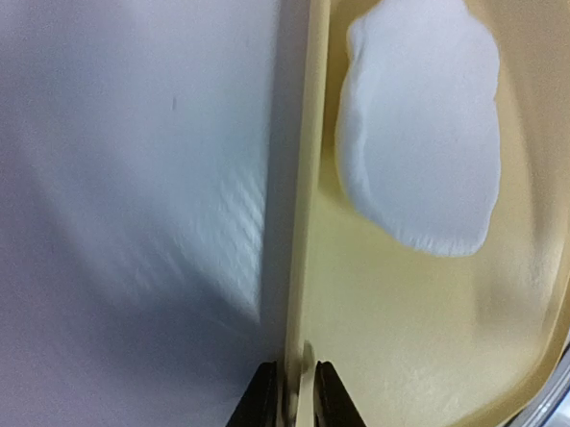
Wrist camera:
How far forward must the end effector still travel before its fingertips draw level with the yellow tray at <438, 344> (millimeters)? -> Around 28 mm.
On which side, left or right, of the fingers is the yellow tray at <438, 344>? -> Right.
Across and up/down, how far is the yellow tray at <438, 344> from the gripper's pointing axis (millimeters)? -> 62 mm to the right and 25 mm down.
